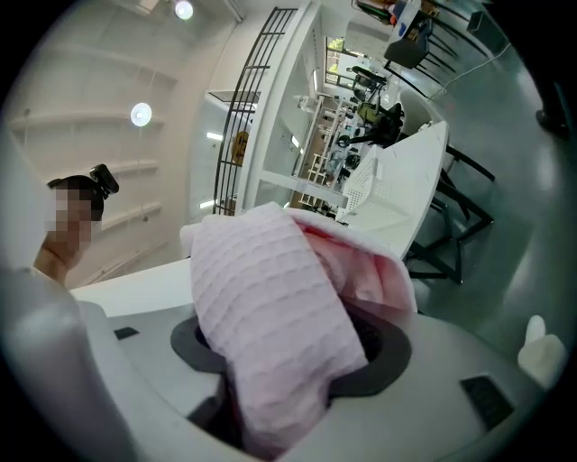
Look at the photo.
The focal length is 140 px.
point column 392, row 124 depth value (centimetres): 119.9
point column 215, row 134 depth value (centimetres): 470.3
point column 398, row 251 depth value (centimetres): 43.6
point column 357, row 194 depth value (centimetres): 76.8
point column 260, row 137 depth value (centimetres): 279.2
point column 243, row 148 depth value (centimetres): 340.5
